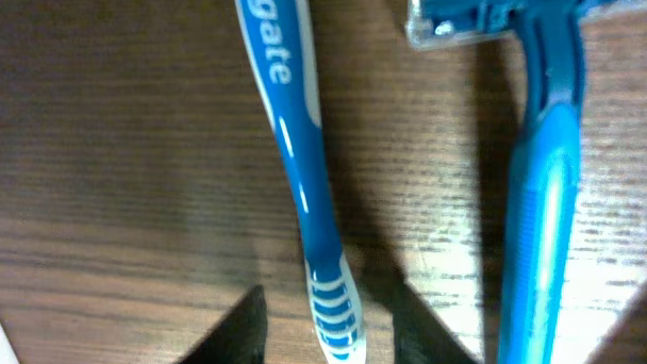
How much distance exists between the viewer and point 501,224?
0.285 ft

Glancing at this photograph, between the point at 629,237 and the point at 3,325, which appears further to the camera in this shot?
the point at 3,325

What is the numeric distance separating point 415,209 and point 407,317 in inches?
1.06

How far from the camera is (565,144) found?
62 millimetres

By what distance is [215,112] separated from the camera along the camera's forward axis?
0.280 feet

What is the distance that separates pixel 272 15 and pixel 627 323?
118mm

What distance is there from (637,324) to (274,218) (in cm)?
10.1

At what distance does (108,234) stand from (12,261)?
4.1 cm

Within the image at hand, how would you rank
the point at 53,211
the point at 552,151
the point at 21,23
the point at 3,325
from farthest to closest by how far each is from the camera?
the point at 3,325 > the point at 53,211 > the point at 21,23 > the point at 552,151

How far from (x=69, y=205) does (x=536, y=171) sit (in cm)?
12.2

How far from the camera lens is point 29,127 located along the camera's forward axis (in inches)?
3.68

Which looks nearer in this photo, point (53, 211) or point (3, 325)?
point (53, 211)

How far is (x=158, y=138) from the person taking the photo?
0.090m

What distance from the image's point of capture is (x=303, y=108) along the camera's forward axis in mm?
73

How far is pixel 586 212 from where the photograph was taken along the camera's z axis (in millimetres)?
83

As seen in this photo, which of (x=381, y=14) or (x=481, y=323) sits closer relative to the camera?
(x=381, y=14)

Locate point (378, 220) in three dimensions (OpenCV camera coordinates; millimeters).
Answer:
(14, 10, 91)

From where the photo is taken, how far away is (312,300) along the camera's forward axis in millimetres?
89

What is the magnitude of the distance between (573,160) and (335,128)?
0.048 metres

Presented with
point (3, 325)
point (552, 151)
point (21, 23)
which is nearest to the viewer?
point (552, 151)

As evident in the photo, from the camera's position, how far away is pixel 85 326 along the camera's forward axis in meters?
0.121

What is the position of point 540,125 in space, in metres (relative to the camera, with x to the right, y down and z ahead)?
(0.039, -0.010, 0.062)

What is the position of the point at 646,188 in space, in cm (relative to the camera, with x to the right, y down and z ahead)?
(7.4, 0.2, 7.9)
